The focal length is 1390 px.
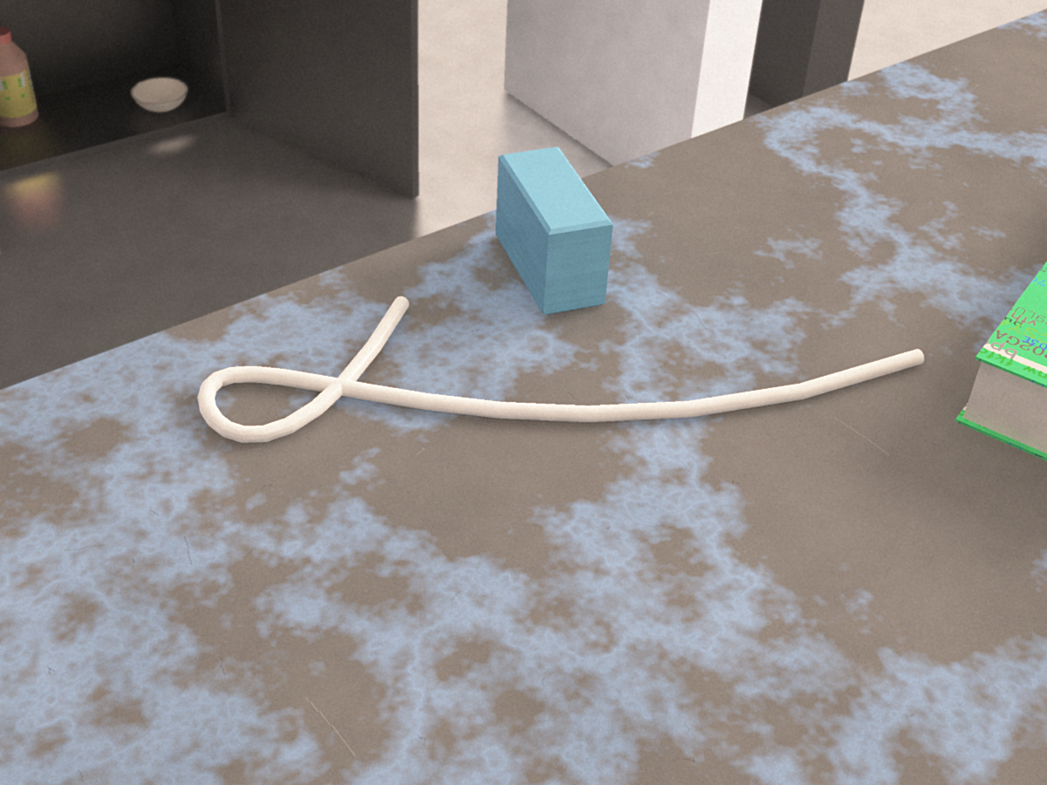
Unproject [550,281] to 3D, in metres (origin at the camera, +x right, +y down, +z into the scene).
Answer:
(0.009, -0.035, 0.439)

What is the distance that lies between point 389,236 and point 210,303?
0.266 m

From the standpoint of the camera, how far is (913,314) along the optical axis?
458mm

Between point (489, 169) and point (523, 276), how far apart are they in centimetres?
157.9

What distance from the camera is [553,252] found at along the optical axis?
0.432 meters

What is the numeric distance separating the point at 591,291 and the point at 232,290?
1376 millimetres

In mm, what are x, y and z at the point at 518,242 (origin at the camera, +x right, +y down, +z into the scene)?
(-2, -49, 458)

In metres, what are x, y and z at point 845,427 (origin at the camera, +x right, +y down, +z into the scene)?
(0.096, 0.010, 0.413)

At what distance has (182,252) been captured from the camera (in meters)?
1.821

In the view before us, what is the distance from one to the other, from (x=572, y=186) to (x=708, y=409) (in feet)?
0.291

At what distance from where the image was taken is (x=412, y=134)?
1871mm

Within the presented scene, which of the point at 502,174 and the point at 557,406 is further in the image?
the point at 502,174

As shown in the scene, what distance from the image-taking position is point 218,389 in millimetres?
412

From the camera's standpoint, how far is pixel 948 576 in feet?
1.210

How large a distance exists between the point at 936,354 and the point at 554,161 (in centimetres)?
13.8

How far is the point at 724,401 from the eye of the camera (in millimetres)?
413

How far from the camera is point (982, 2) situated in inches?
99.71

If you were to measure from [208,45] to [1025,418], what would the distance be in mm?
1829

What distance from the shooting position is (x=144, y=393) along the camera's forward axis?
41.1 cm

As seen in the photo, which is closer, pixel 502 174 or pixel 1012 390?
pixel 1012 390
